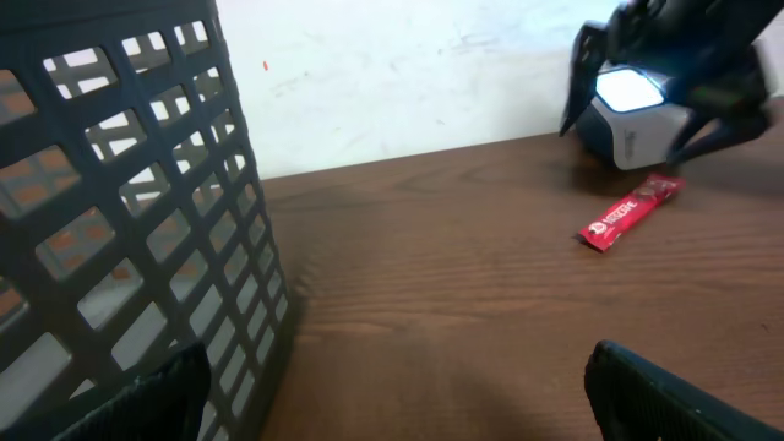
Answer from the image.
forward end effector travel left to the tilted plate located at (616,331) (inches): No tilted plate in view
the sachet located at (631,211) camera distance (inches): 15
